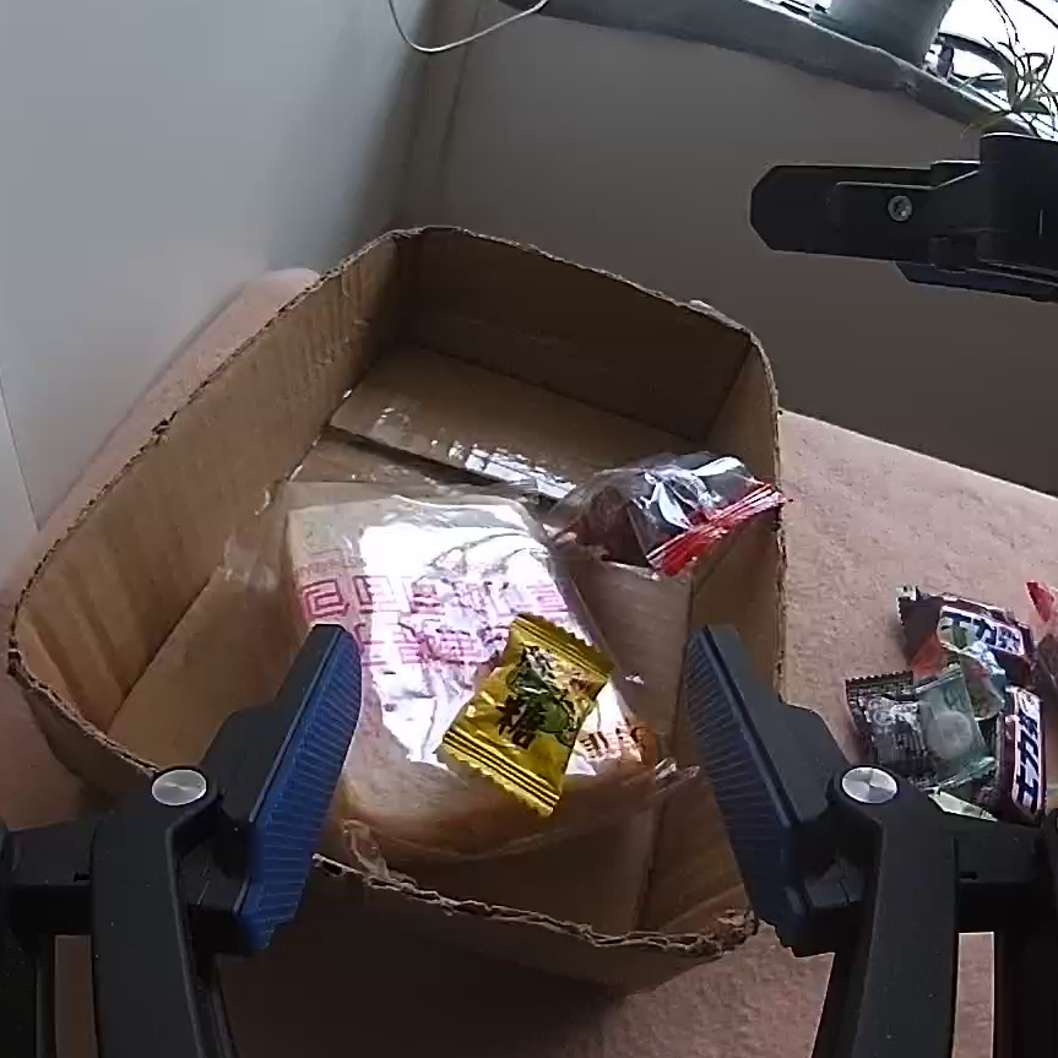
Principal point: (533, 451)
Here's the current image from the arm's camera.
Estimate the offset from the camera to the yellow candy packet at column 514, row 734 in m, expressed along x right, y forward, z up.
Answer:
(-0.002, 0.156, -0.063)
